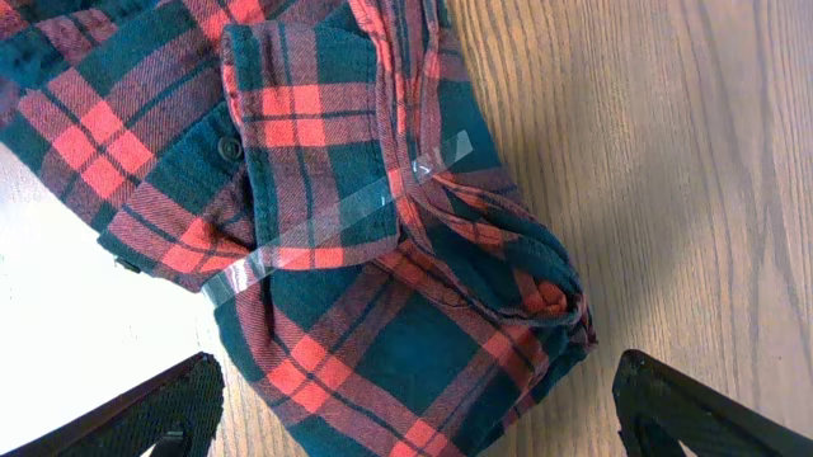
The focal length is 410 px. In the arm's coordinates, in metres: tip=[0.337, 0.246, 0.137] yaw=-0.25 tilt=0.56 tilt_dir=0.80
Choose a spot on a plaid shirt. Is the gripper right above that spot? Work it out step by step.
Plaid shirt: at (410, 334)
Spot straight below the gripper: (342, 308)
Offset right in the image ≈ 0.035 m
Offset up in the image ≈ -0.015 m
Image right, in the arm's axes = (cos(yaw), sin(yaw)) = (cos(-0.25), sin(-0.25)) = (0.969, -0.247)
Image up, in the arm's axes = (-sin(yaw), cos(yaw)) = (0.247, 0.969)
Move = offset right × image right + offset up × image up = 0.035 × (0.969, -0.247) + (-0.015) × (0.247, 0.969) = (0.030, -0.023) m
New position = tip + move = (0.337, 0.246) + (0.030, -0.023) = (0.367, 0.223) m
Length of the move = √(0.030² + (-0.023)²) = 0.038 m
Lined up (within 0.02 m)? 0.038 ≥ 0.02, so no
